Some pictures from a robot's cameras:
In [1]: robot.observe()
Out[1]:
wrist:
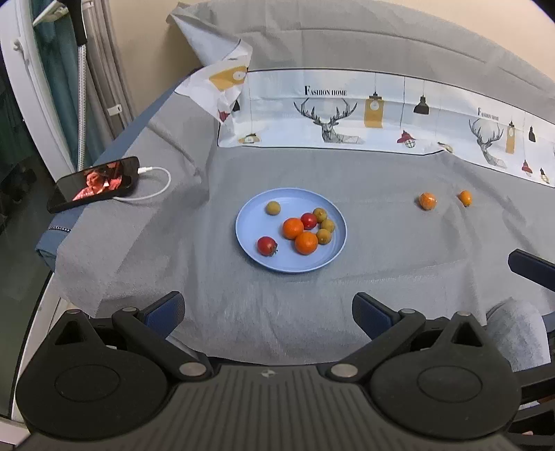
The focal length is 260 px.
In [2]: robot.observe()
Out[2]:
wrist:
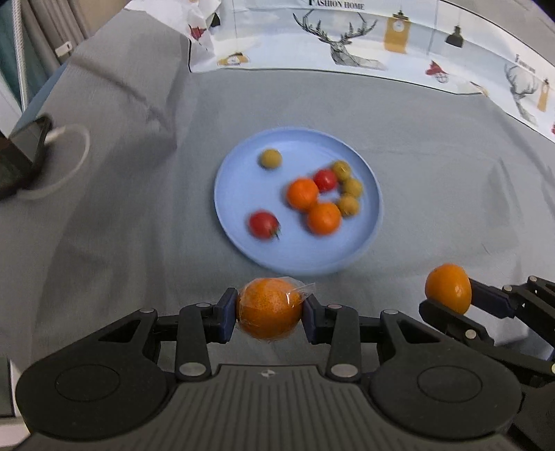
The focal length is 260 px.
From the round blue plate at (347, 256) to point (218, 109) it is 12in.
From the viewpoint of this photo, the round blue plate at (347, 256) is 10in away.
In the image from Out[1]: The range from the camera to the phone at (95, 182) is 12in.
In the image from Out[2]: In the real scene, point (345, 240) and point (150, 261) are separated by 8in, point to point.
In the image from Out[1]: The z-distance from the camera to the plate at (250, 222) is 18in.
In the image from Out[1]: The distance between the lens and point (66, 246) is 10in.
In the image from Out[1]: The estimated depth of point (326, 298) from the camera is 15in.
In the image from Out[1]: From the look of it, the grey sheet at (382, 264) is 16in from the camera.
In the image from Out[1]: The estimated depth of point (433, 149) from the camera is 25in.
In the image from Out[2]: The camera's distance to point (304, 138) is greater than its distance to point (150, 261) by 3in.
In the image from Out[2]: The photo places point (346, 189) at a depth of 12in.
